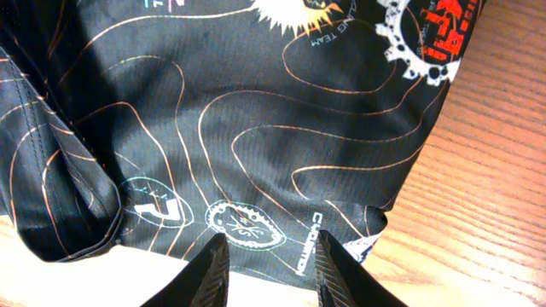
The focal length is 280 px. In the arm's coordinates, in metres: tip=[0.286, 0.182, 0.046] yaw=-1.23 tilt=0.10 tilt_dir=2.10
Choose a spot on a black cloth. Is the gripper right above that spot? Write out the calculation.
Black cloth: pixel (211, 116)
Spot straight below the gripper: (279, 189)
Error right in the image ≈ -0.032 m
Error up in the image ≈ 0.033 m
Image right, in the arm's axes = (cos(yaw), sin(yaw)) = (cos(-1.23), sin(-1.23)) = (0.334, -0.942)
Image up, in the arm's axes = (-sin(yaw), cos(yaw)) = (0.942, 0.334)
Move = error right × image right + error up × image up = -0.032 × (0.334, -0.942) + 0.033 × (0.942, 0.334) = (0.020, 0.041) m
Goal = tip + move = (0.286, 0.182) + (0.020, 0.041) = (0.306, 0.223) m
Distance to move = √(0.020² + 0.041²) = 0.046 m
Lined up (within 0.02 m)? 0.046 ≥ 0.02, so no
